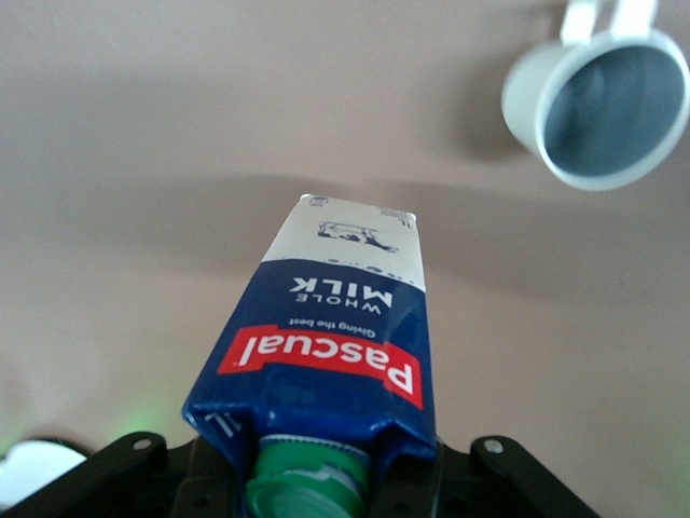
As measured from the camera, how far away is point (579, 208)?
14.18 inches

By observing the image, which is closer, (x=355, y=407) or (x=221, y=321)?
(x=355, y=407)

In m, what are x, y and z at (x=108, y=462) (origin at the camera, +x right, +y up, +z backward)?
(-0.059, -0.049, -0.103)

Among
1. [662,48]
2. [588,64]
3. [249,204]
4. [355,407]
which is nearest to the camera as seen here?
[355,407]

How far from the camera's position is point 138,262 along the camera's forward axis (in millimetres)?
424

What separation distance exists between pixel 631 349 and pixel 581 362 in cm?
4.8

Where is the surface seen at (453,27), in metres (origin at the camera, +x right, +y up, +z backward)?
(0.077, 0.174, -0.305)

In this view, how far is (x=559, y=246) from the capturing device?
378 millimetres

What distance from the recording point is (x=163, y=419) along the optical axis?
1.746 ft

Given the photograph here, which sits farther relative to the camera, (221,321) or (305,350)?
(221,321)

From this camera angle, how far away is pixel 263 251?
406mm

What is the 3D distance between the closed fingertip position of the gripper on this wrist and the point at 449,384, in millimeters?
333

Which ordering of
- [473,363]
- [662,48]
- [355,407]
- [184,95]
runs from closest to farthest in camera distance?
1. [355,407]
2. [662,48]
3. [184,95]
4. [473,363]

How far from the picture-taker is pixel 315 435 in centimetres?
9.6

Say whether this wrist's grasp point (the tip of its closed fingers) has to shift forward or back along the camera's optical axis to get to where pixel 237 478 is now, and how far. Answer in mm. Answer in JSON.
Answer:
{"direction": "back", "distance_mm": 65}

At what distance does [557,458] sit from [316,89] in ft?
1.634

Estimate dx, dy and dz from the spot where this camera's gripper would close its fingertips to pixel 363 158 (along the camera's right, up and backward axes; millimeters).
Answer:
(23, 152, -191)

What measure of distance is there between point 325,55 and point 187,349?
0.342m

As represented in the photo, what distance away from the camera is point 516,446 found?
11.3cm

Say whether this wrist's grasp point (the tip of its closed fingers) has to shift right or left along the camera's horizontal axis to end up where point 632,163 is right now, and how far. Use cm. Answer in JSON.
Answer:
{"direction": "right", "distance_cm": 18.2}

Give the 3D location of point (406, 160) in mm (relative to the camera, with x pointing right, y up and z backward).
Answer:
(50, 87, -353)

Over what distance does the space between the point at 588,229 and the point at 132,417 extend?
568mm

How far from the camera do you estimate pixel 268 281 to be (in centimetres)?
13.8

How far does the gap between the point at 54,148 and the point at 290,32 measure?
24.0 cm

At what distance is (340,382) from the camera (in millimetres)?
100

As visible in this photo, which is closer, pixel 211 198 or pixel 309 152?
pixel 309 152

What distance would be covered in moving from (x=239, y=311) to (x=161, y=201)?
309 millimetres
